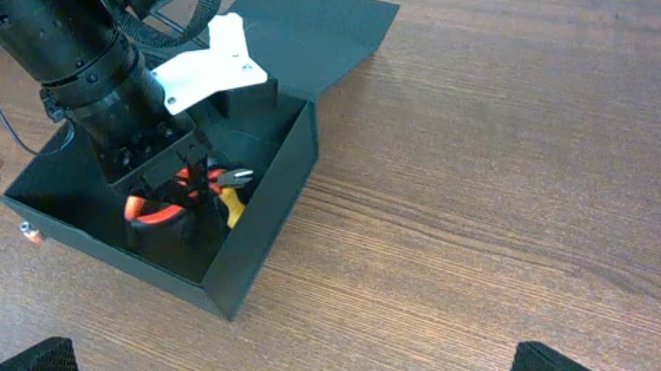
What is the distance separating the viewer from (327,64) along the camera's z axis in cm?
51.1

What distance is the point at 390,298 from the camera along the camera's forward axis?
0.373 m

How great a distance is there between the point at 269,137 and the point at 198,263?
14.3 cm

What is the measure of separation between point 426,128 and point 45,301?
1.294 ft

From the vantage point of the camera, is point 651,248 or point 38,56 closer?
point 38,56

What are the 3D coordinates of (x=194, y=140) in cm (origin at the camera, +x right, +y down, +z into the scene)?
(-8.5, -2.8, 27.6)

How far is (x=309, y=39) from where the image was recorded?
536 mm

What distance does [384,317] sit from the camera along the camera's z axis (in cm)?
36.4

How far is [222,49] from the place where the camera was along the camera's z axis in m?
0.313

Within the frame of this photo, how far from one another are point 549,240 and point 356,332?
7.25 inches

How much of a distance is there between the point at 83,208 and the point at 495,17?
0.502 meters

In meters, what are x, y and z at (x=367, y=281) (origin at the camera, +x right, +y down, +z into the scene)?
(0.031, 0.081, 0.380)

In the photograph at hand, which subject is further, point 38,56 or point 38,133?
point 38,133

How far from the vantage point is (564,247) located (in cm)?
39.3

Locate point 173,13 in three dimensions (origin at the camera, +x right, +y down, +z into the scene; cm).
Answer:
(-20.4, -22.5, 57.5)

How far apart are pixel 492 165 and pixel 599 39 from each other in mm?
218

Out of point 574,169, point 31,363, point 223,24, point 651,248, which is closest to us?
point 31,363

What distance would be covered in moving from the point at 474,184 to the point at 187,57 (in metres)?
0.276

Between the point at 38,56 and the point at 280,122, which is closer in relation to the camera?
the point at 38,56

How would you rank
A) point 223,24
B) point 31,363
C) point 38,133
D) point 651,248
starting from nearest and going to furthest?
point 31,363, point 223,24, point 651,248, point 38,133

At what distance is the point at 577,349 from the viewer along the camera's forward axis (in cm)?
35.0

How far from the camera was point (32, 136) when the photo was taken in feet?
1.553

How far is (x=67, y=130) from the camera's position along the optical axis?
0.377m
